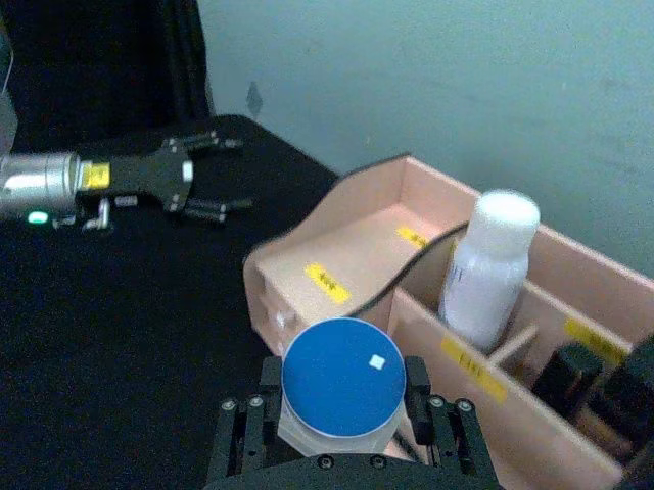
Q: How far is the blue lid near x=339, y=380 from me, looking through this camera? (in millimeters)
A: 152
Q: Determine the distance from point x=364, y=420 to the blue lid near x=339, y=380. (in millimeters)
A: 16
Q: Check: point x=190, y=435 nearer than 200 millimetres to camera? Yes or no?
A: No.
Q: How far off is point x=456, y=55 from whoever took this picture? (in millimeters)
A: 414
Q: Give me the range from the camera to point x=64, y=31. (in millimeters)
A: 753
Q: Please tell me the depth of point x=364, y=420 as seen from the camera. (in millimeters)
A: 145
Q: Camera-to-point x=248, y=56 range? (in millimeters)
A: 760
Q: I want to know how far point x=32, y=132 is from the camera. (in millimeters)
A: 795
